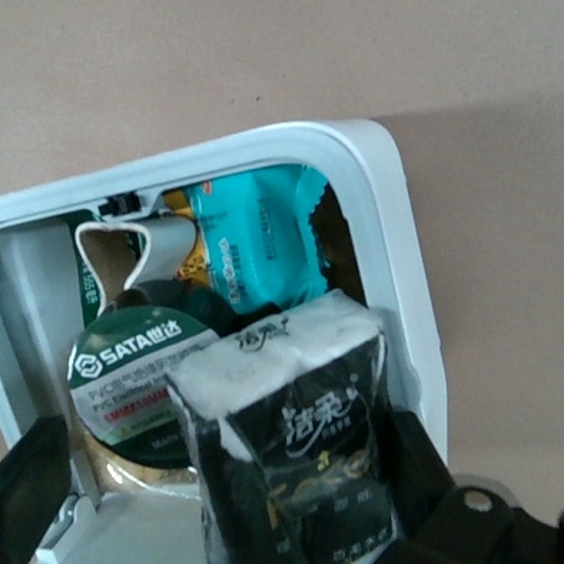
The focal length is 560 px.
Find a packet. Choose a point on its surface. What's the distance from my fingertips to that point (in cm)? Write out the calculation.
Where the fingertips would meet: pixel (228, 424), depth ≈ 16.4 cm
Packet: pixel (282, 405), depth ≈ 13.1 cm
Ahead = object depth - fingertip depth = 13.1 - 16.4 = -3.3 cm
Right of the fingertips ≈ 1.5 cm
Down from the fingertips ≈ -1.6 cm
Distance = √(ahead² + right² + down²) = √((-3.3)² + 1.5² + (-1.6)²) = 4.0 cm
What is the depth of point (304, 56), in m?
0.253
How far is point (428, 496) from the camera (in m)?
0.113
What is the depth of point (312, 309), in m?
0.151
